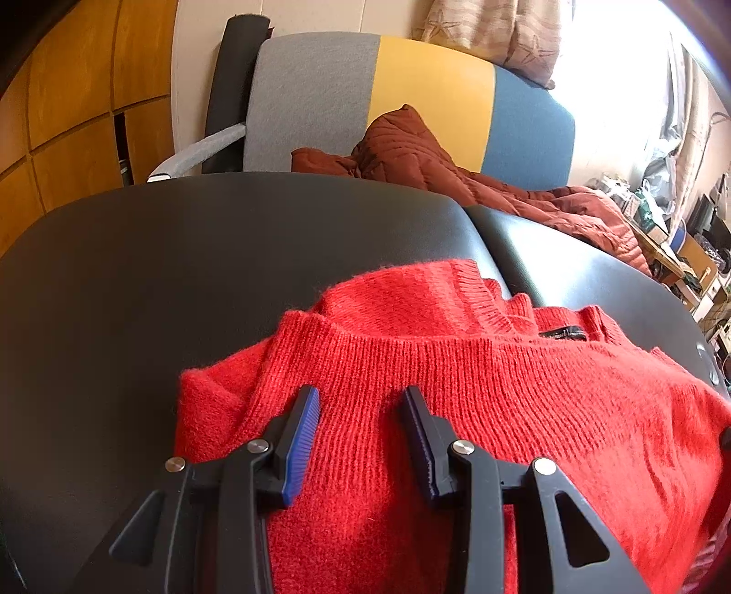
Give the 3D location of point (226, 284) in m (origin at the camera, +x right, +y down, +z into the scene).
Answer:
(-0.094, -0.024, 0.182)

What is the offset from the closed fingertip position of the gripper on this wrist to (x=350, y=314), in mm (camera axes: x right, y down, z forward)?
(-5, -37, 23)

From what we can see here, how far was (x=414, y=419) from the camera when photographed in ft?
0.31

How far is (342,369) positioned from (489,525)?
9.1cm

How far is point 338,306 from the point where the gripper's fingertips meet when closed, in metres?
0.05

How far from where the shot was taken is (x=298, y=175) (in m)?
0.33

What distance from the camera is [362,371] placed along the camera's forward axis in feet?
0.41

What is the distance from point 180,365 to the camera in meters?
0.13

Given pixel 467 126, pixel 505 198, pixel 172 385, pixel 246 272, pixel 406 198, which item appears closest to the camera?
pixel 172 385

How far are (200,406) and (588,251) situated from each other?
1.773 feet

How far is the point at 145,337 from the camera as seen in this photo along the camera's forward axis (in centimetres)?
14.1

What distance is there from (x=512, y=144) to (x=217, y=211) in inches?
35.34

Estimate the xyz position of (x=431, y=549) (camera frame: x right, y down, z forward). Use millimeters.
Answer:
(24, 78, 68)

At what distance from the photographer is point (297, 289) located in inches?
7.37

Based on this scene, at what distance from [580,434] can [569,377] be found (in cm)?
3.8

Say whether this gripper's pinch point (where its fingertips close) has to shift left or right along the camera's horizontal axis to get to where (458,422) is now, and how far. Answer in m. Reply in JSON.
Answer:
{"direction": "right", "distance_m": 0.043}

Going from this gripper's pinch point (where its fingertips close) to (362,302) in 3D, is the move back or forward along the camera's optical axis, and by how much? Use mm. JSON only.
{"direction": "forward", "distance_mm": 30}

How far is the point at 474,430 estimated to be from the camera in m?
0.11

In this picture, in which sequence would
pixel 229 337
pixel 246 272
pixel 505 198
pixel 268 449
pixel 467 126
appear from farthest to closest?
pixel 467 126 > pixel 505 198 > pixel 246 272 > pixel 229 337 > pixel 268 449

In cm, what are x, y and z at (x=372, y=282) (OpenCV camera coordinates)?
(0.8, -2.2, 16.9)

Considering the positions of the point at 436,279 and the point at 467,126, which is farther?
the point at 467,126

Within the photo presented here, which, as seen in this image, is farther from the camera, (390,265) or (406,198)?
(406,198)

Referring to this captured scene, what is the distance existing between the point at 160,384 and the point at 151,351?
1.01 inches

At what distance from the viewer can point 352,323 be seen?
14.9 centimetres

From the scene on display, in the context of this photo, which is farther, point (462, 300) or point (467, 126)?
point (467, 126)

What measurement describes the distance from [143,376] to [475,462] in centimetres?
16.8

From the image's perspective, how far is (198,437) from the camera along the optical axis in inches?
3.75
